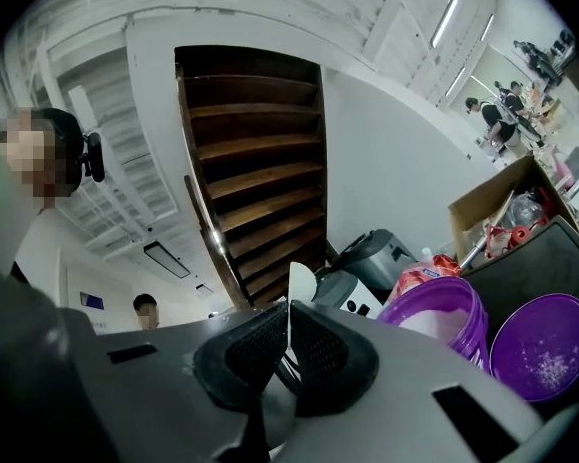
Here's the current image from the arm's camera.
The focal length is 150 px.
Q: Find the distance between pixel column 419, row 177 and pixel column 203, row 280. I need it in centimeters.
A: Looks like 458.8 cm.
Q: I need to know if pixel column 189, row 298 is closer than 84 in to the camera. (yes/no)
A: no
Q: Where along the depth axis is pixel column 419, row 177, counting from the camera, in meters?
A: About 0.912 m.
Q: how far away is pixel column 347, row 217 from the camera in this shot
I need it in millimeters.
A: Depth: 1611 mm.
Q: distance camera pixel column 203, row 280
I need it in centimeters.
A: About 360.4 cm from the camera.
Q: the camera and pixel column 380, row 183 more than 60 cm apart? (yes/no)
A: yes
